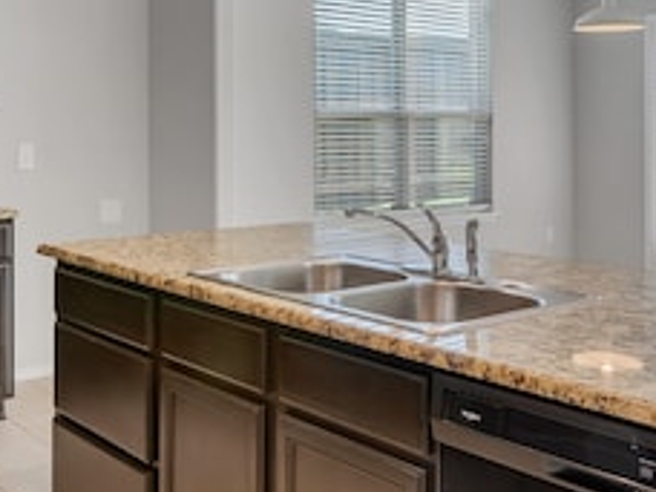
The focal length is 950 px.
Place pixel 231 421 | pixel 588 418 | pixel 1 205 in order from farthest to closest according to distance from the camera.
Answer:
pixel 1 205 → pixel 231 421 → pixel 588 418

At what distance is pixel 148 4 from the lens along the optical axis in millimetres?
4922

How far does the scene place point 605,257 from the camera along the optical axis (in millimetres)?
7695

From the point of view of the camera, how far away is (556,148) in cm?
756

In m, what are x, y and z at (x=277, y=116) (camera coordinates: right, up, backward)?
(-0.29, 0.76, -5.45)

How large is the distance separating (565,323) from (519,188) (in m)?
5.36

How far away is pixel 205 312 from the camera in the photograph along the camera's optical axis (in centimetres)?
238

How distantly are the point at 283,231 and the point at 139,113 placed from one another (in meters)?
1.90

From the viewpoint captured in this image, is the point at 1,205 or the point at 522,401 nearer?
the point at 522,401

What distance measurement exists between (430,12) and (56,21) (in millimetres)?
2771

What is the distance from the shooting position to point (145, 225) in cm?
511

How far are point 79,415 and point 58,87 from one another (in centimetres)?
224

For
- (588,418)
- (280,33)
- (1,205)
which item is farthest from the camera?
(280,33)

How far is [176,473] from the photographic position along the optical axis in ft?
8.38

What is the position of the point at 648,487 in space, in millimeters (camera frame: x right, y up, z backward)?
(482, -355, -1523)

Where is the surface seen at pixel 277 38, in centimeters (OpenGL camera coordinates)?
(-29, 120, -540)

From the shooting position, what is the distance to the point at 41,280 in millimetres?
4747

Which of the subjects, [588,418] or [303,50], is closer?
[588,418]

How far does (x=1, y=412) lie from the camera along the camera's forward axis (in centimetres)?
426

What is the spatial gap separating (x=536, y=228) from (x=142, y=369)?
5.27 metres

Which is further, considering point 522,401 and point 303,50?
point 303,50

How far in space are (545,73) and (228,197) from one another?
3647mm

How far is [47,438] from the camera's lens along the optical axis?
4042 mm
